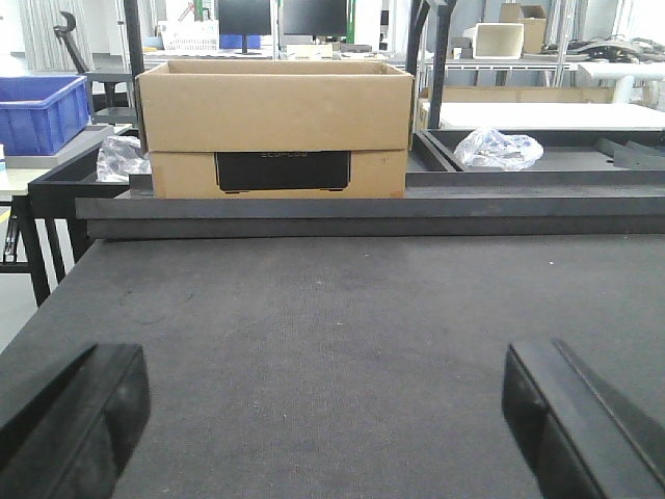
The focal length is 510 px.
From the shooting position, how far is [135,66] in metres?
1.716

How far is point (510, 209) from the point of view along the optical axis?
0.939 metres

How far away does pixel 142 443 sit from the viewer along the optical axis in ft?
1.645

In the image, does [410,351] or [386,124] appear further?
[386,124]

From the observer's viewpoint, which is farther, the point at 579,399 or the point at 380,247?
the point at 380,247

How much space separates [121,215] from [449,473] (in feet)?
2.171

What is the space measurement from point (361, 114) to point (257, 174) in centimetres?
20.8

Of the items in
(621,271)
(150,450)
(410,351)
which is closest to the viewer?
(150,450)

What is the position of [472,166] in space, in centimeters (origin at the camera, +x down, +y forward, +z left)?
(-19.0, 160.6, -46.9)

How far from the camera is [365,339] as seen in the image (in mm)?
659

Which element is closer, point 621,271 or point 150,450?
point 150,450

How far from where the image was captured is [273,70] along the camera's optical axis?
3.284 feet

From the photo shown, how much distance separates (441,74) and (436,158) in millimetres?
340

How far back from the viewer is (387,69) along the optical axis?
98.6cm

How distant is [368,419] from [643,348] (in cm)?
38.2

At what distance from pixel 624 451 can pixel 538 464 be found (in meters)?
0.016

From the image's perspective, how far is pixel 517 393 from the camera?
0.303ft

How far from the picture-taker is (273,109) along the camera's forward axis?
33.81 inches

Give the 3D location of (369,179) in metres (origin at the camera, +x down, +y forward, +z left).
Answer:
(-0.089, 0.938, -0.088)

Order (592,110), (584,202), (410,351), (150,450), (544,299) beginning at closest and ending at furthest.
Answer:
1. (150,450)
2. (410,351)
3. (544,299)
4. (584,202)
5. (592,110)

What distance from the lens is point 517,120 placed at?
2118 millimetres

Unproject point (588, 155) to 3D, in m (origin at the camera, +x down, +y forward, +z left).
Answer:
(-0.253, 1.809, -0.929)

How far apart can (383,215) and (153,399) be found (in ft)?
1.696
